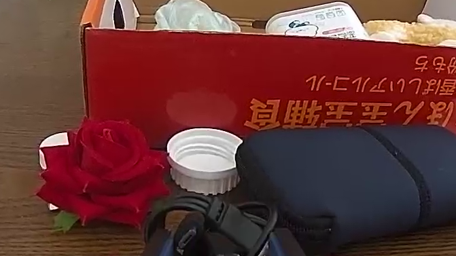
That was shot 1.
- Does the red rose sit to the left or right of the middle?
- left
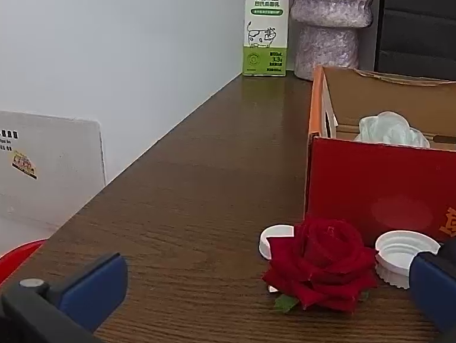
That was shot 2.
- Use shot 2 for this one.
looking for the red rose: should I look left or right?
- right
